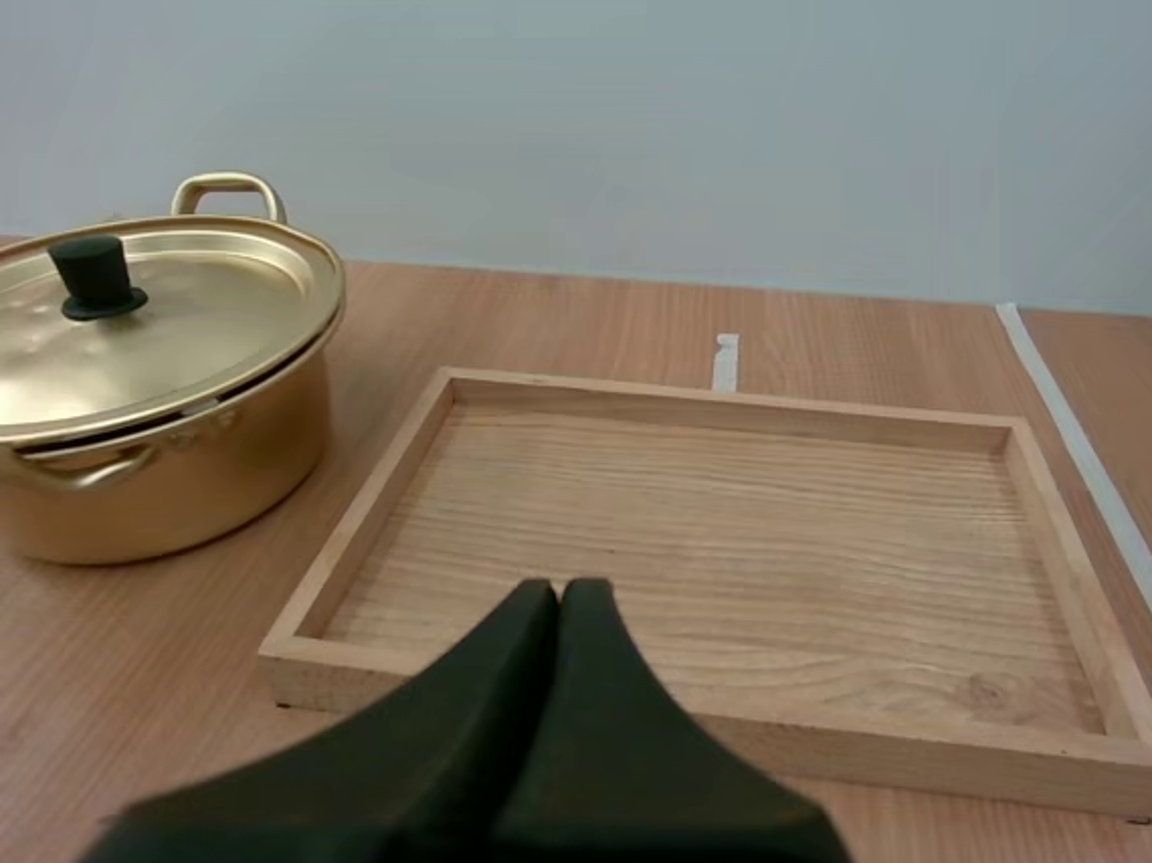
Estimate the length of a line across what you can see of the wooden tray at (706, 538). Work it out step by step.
Physical size ≈ 25.8 cm
Opposite edges: (334, 530), (1115, 623)
Size in pixels = √((1115 − 334)² + (623 − 530)²) = 787 px
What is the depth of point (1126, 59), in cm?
38.2
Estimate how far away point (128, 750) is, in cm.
22.8
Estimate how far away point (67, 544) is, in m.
0.269
